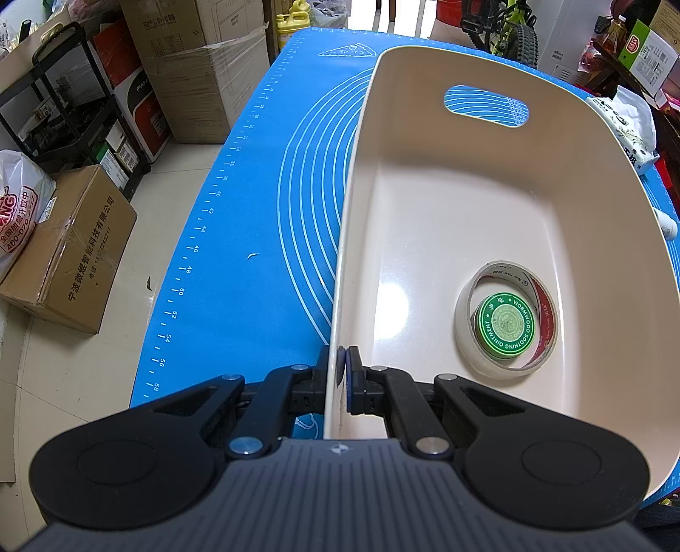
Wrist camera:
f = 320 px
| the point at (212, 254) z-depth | 24.9 centimetres |
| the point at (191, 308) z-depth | 22.9 centimetres |
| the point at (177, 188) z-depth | 87.4 centimetres |
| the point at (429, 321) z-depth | 22.4 centimetres |
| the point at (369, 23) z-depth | 144.4 centimetres |
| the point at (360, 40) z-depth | 41.7 centimetres |
